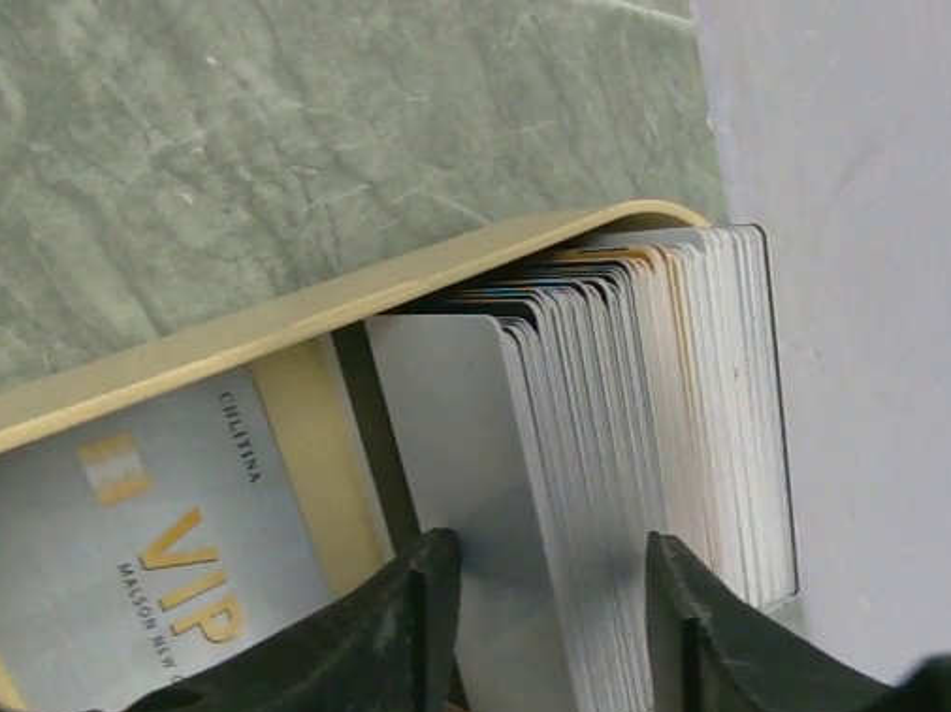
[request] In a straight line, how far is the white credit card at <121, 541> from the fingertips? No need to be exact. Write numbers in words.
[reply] eight centimetres
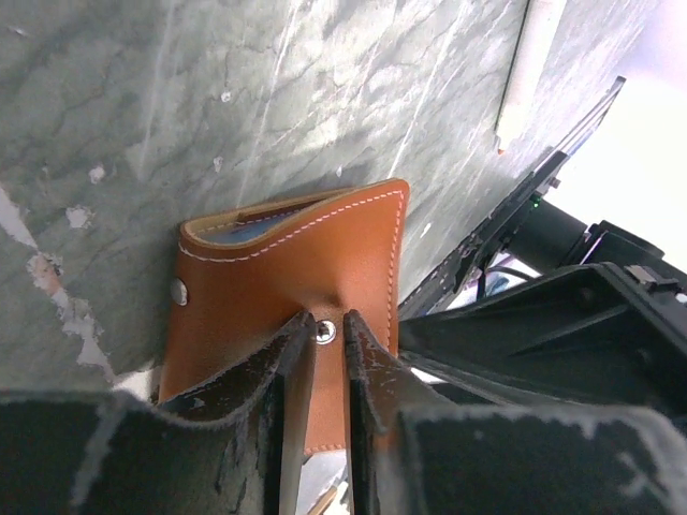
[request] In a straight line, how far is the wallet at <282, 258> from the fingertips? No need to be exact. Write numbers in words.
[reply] four centimetres
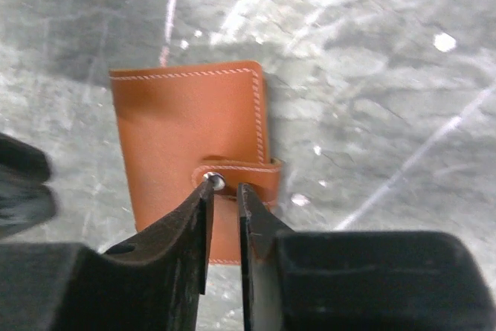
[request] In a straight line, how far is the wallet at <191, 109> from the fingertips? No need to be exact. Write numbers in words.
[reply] four centimetres
